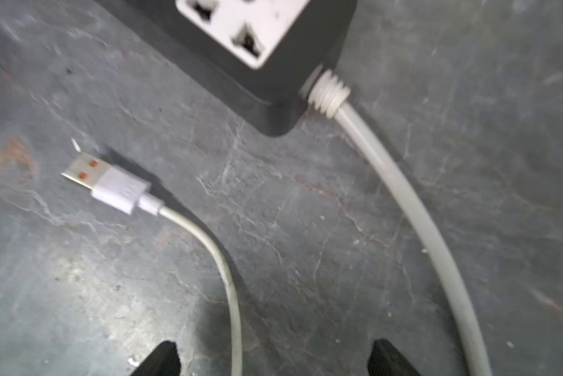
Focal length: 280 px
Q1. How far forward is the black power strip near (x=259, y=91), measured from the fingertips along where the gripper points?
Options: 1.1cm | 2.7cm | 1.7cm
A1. 2.7cm

